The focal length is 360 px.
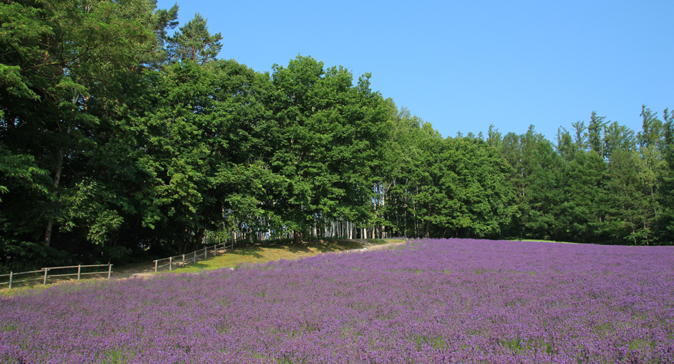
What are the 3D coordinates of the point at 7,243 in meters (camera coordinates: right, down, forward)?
(-15.76, 2.96, 17.28)

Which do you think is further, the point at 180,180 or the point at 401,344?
the point at 180,180

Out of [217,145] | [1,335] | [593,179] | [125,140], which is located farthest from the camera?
[593,179]

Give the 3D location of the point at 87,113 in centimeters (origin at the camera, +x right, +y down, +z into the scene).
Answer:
(-1423, -393, 2061)

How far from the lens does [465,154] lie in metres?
52.2

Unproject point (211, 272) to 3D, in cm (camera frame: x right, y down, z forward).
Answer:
(-595, 429, 1712)

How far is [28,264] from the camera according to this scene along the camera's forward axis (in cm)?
1850

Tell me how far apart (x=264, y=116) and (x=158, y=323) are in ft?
79.4

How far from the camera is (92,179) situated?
1930cm

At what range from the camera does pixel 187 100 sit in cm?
2584

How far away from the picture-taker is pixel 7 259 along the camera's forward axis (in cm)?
1753

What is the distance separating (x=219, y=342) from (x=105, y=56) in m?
17.6

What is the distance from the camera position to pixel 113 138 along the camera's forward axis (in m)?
21.2

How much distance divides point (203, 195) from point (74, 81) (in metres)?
10.3

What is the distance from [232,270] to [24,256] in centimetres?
1122

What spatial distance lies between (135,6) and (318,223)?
24.0 metres

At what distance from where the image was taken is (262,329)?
23.8 ft

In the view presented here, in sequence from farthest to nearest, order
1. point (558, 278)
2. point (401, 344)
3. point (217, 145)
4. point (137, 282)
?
point (217, 145), point (137, 282), point (558, 278), point (401, 344)

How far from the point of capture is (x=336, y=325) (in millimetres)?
7285

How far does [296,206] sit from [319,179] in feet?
12.9

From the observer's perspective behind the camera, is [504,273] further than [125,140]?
No

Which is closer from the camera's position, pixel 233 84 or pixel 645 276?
pixel 645 276

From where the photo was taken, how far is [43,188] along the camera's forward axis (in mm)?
15906
